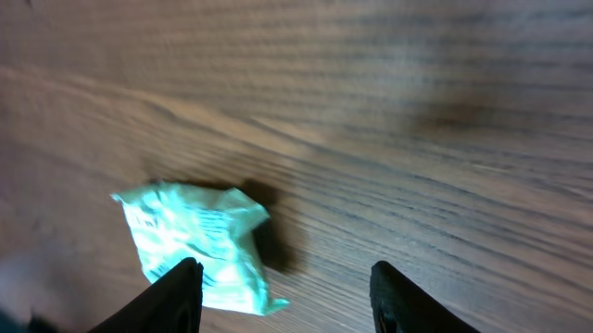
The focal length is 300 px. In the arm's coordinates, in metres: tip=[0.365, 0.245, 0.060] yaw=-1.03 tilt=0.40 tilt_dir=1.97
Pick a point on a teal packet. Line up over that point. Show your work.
Teal packet: pixel (190, 221)
Going straight down, the gripper lands at: (343, 193)
Gap right in the picture ≈ -0.073 m
Gap up in the picture ≈ -0.018 m
Picture right, in the arm's axes = (cos(yaw), sin(yaw)) = (cos(-1.03), sin(-1.03)) = (0.515, -0.857)
Picture up, in the arm's axes = (-sin(yaw), cos(yaw)) = (0.857, 0.515)
Move = gap right × picture right + gap up × picture up = -0.073 × (0.515, -0.857) + (-0.018) × (0.857, 0.515) = (-0.053, 0.053) m
Target = tip + move = (0.365, 0.245) + (-0.053, 0.053) = (0.312, 0.298) m
Length of the move = √((-0.053)² + 0.053²) = 0.075 m
Lined up already (within 0.02 m)? 0.075 ≥ 0.02, so no
